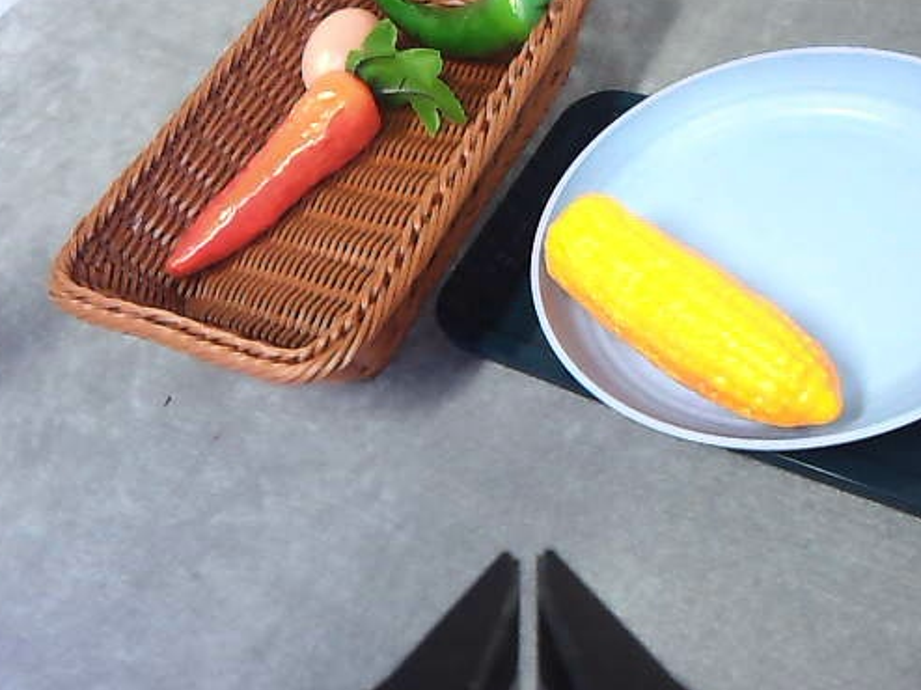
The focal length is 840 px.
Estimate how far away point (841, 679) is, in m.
0.268
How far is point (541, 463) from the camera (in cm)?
34.2
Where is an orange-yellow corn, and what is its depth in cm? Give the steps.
Position in the image: (672, 303)
Edges: (553, 226), (838, 416)
Span in pixels = √((838 − 553)² + (416 − 226)²) = 343 px
True span ≈ 13.1 cm
Distance from the camera = focal length × true span / span in pixels = 840 × 13.1 / 343 = 32.1 cm
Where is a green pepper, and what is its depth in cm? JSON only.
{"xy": [494, 23], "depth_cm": 41.6}
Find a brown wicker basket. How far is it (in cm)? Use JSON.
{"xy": [319, 301], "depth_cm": 41.1}
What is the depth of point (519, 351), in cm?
37.0
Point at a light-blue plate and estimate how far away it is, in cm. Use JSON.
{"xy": [871, 189], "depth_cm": 35.3}
